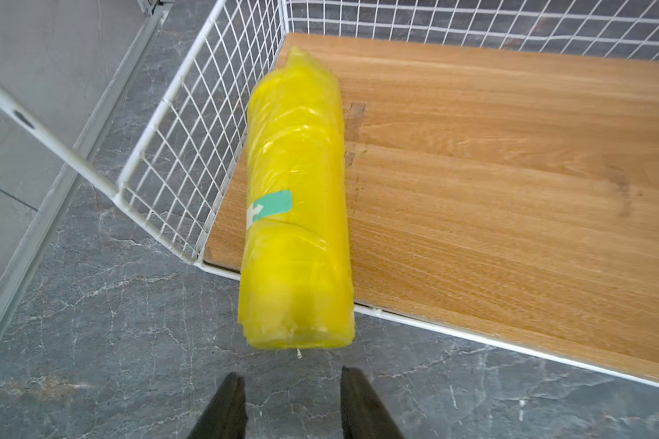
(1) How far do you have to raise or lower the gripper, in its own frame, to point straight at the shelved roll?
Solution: up by 4.4 cm
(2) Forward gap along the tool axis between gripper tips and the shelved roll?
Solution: approx. 5.3 cm
